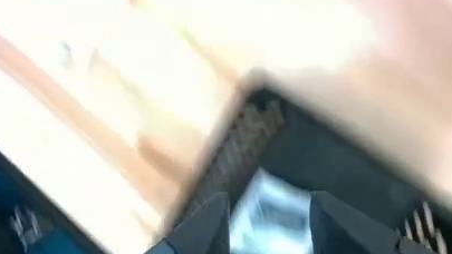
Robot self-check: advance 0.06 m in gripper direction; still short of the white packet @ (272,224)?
yes
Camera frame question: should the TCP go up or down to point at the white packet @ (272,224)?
down
